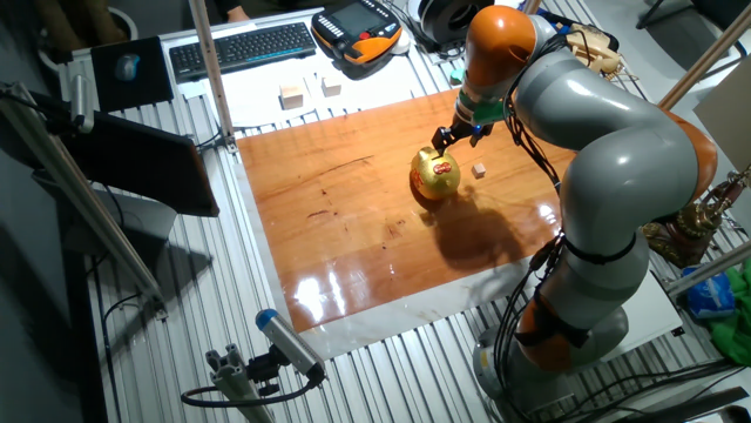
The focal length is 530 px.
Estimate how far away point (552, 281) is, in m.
0.925
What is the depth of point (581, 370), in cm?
96.5
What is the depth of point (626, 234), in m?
0.747
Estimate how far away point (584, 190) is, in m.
0.716
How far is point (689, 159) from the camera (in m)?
0.702
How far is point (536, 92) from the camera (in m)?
0.855
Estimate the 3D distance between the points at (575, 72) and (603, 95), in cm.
6.0
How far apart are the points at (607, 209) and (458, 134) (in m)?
0.585
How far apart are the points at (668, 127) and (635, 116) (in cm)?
5.5
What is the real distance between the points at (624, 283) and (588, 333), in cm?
12.5
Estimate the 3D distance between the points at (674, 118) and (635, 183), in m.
0.152
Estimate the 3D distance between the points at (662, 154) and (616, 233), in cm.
12.0
